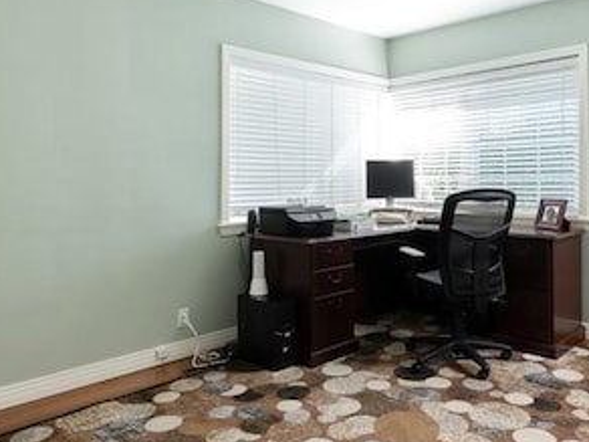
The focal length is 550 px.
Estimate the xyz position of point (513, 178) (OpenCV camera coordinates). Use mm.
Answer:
(1699, -330, 4063)

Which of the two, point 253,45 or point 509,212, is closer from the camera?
point 509,212

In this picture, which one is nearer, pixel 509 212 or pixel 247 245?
pixel 509 212

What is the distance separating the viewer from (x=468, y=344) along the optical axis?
3267 mm

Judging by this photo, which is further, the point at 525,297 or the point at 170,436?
the point at 525,297

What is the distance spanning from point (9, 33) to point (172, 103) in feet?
3.07

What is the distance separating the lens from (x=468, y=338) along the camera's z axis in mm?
3493

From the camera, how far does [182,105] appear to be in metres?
3.59

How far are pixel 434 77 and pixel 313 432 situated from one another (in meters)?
3.12

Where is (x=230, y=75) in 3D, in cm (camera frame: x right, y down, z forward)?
(-41, -101, 383)

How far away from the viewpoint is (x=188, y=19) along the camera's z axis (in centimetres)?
359

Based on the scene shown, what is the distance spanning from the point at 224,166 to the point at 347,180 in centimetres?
131

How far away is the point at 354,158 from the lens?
474cm

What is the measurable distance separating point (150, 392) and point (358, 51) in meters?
3.12

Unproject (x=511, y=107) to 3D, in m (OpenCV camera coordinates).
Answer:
(1.69, -0.88, 4.04)

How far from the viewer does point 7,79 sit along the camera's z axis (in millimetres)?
2949

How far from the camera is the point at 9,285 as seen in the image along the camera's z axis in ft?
9.94

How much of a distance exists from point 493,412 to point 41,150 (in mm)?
2650

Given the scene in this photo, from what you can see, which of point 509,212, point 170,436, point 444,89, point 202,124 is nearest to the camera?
point 170,436

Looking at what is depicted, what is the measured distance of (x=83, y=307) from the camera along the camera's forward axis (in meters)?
3.28

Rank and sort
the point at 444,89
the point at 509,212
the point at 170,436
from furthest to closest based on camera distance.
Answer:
the point at 444,89
the point at 509,212
the point at 170,436

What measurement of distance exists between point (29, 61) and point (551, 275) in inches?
126

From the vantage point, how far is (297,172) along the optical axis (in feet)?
14.2
